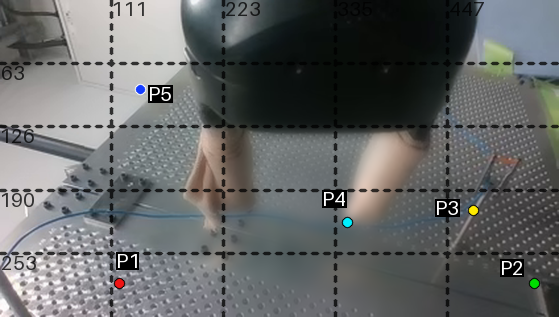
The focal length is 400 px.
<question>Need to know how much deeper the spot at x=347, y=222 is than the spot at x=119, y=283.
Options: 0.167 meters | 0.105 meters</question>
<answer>0.105 meters</answer>
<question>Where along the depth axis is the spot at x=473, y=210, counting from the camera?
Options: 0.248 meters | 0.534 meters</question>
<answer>0.534 meters</answer>
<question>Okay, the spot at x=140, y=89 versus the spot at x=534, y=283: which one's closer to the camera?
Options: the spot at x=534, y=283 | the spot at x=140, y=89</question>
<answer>the spot at x=534, y=283</answer>
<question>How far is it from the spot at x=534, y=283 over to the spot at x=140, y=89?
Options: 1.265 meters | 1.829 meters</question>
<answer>1.829 meters</answer>
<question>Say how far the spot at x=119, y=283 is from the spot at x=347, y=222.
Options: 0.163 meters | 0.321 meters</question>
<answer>0.321 meters</answer>
